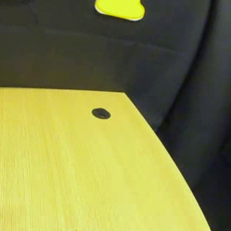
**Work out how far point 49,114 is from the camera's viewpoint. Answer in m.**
0.640 m

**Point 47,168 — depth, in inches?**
18.6 in

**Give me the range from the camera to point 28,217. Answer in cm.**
36.0 cm

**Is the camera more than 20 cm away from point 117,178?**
yes

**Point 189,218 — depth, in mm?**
474 mm

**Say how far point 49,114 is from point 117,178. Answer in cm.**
27.6 cm

